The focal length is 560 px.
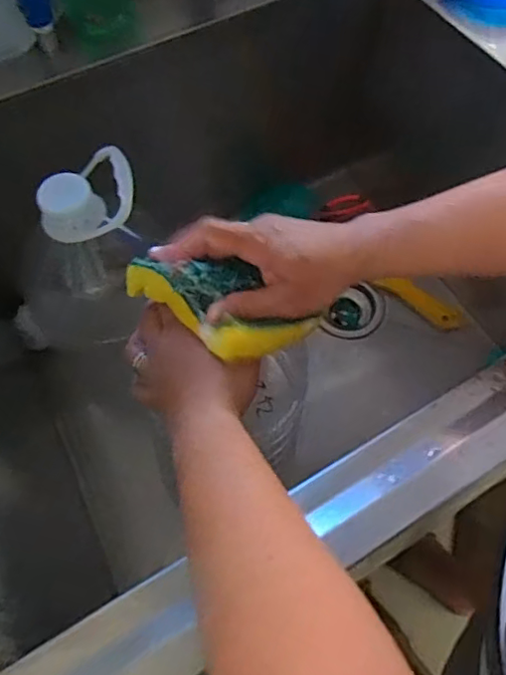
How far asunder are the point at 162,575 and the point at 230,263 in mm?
210

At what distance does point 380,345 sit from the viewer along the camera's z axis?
0.824m

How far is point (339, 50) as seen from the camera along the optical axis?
71.2 centimetres

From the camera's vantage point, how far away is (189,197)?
880mm

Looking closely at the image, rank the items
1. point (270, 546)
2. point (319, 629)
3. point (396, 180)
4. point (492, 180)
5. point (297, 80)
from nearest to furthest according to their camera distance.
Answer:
point (319, 629)
point (270, 546)
point (492, 180)
point (297, 80)
point (396, 180)

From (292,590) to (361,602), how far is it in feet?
0.113

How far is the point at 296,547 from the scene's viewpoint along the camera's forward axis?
29.3 centimetres

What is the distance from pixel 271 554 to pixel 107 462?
0.543 metres

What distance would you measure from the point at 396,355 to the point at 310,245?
18.50 inches

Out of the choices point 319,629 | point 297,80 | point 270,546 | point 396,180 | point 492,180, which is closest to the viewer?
point 319,629

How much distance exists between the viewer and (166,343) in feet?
1.422

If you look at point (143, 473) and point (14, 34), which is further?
point (143, 473)

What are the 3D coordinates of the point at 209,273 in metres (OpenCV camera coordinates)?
(-0.033, -0.051, 0.422)

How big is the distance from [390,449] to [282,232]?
0.166 meters

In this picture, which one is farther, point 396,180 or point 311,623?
point 396,180

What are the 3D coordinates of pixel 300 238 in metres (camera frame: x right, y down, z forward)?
(0.035, -0.074, 0.399)

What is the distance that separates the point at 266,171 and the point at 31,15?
1.453 feet

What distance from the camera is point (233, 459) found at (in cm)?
34.2

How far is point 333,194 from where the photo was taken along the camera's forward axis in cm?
96.8

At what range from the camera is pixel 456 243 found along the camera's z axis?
0.371 meters

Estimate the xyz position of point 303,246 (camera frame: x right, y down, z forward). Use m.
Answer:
(0.037, -0.067, 0.393)

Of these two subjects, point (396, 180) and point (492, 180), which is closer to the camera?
point (492, 180)

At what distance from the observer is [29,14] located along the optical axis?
1.710ft
